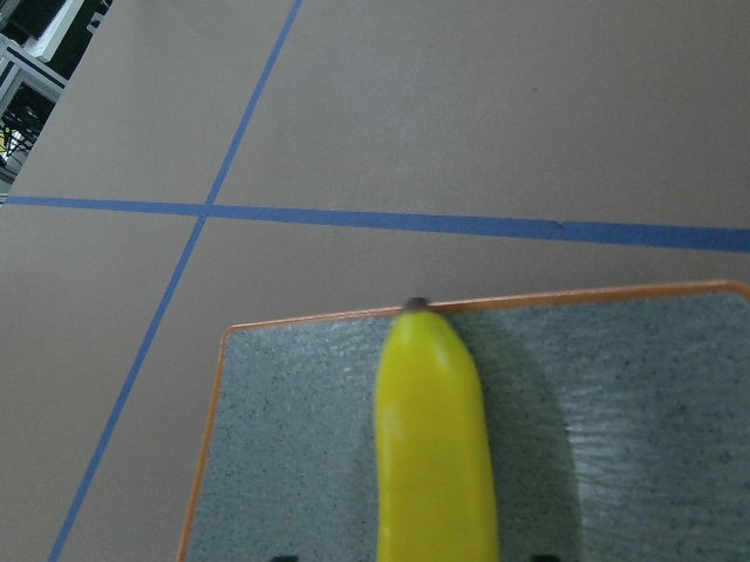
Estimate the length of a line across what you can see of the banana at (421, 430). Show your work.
Actual span ≈ 3.6 cm
Opposite edges: (375, 432), (485, 429)
Span in pixels = √((485 − 375)² + (432 − 429)²) = 110 px
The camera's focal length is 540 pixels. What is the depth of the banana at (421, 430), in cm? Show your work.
Depth = focal length × actual span / span in pixels = 540 × 3.6 / 110 = 17.7 cm
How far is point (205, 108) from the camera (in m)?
0.479
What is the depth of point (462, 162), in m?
0.303
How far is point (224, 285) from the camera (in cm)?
37.1
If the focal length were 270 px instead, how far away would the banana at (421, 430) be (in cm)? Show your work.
Depth = focal length × actual span / span in pixels = 270 × 3.6 / 110 = 8.8 cm
